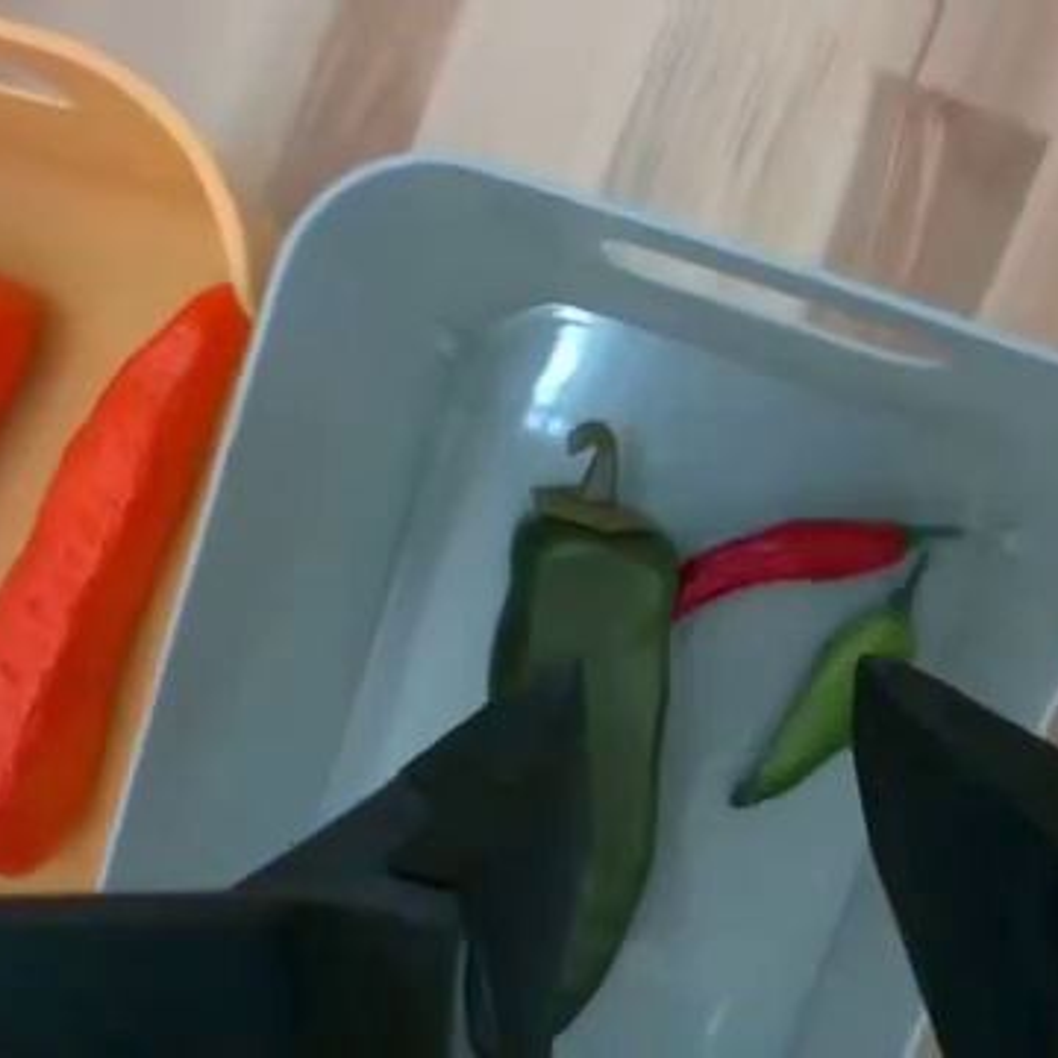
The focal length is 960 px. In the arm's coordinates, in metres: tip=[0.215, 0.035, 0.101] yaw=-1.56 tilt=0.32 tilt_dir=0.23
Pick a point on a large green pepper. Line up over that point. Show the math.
Large green pepper: pixel (586, 612)
Where the gripper would land: (714, 606)
Gap right in the image ≈ -0.026 m
Gap up in the image ≈ 0.002 m
Image right, in the arm's axes = (cos(yaw), sin(yaw)) = (cos(-1.56), sin(-1.56)) = (0.011, -1.000)
Image up, in the arm's axes = (-sin(yaw), cos(yaw)) = (1.000, 0.011)
Move = gap right * image right + gap up * image up = -0.026 * (0.011, -1.000) + 0.002 * (1.000, 0.011) = (0.002, 0.026) m
New position = tip + move = (0.215, 0.035) + (0.002, 0.026) = (0.217, 0.061) m
Distance to move = sqrt(0.002^2 + 0.026^2) = 0.026 m
Lined up before the move (within 0.02 m)? 0.026 >= 0.02, so no
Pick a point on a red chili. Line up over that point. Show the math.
Red chili: pixel (809, 548)
Where the gripper would land: (714, 606)
Gap right in the image ≈ 0.020 m
Gap up in the image ≈ 0.014 m
Image right, in the arm's axes = (cos(yaw), sin(yaw)) = (cos(-1.56), sin(-1.56)) = (0.011, -1.000)
Image up, in the arm's axes = (-sin(yaw), cos(yaw)) = (1.000, 0.011)
Move = gap right * image right + gap up * image up = 0.020 * (0.011, -1.000) + 0.014 * (1.000, 0.011) = (0.014, -0.020) m
New position = tip + move = (0.215, 0.035) + (0.014, -0.020) = (0.229, 0.015) m
Distance to move = sqrt(0.014^2 + (-0.020)^2) = 0.024 m
Lined up before the move (within 0.02 m)? 0.024 >= 0.02, so no
